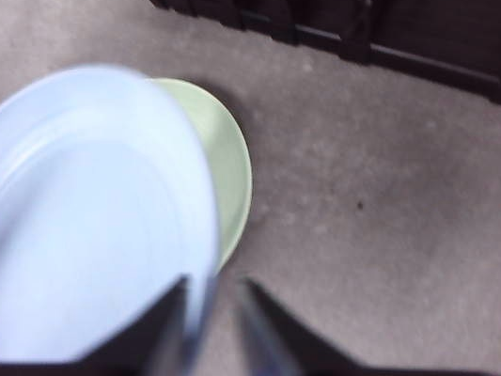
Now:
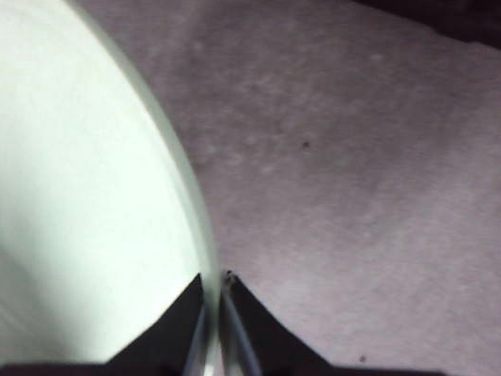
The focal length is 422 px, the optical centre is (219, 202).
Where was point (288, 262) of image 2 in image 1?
[340, 326]
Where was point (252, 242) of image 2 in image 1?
[302, 302]
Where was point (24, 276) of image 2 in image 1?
hidden
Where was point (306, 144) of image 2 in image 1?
[360, 205]
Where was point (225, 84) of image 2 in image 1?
[281, 147]
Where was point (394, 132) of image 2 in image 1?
[451, 195]
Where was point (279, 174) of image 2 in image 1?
[332, 233]
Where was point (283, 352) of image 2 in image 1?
on the gripper
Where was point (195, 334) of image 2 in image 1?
on the gripper
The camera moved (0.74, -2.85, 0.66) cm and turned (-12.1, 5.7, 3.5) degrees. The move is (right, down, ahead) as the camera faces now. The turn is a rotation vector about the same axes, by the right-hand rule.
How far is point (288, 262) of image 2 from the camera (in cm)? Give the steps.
Match in image 1: (340, 326)
Lens distortion: small
Without the rotation = (340, 326) rotated by (12.1, -5.7, -3.5) degrees = (296, 226)
Shift in y = 226 - 262 = -36 px
Pixels from centre = 226 - 202 = 24 px
Depth = (focal length * move down - pixels from centre * move ahead) / shift = (422 * (-2.85) - 24 * 0.66) / (-36) = (-1202.7 - 15.84) / (-36) = -1218.54 / (-36) = 33.8 cm
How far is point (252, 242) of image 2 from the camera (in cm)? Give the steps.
Match in image 1: (302, 302)
Lens distortion: small
Without the rotation = (302, 302) rotated by (12.1, -5.7, -3.5) degrees = (260, 207)
Shift in y = 207 - 242 = -35 px
Pixels from centre = 207 - 202 = 5 px
Depth = (focal length * move down - pixels from centre * move ahead) / shift = (422 * (-2.85) - 5 * 0.66) / (-35) = (-1202.7 - 3.3) / (-35) = -1206 / (-35) = 34.5 cm
